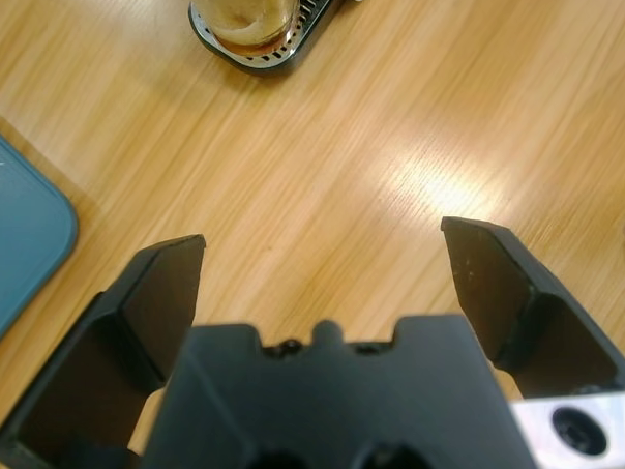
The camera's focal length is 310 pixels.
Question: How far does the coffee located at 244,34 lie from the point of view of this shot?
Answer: About 7.6 in

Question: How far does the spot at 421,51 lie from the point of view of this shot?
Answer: About 9.7 in

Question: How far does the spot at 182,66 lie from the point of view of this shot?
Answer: About 9.6 in

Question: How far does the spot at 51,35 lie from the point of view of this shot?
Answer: About 9.7 in

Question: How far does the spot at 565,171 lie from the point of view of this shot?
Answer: About 9.5 in

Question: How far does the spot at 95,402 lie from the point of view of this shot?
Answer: About 2.6 in

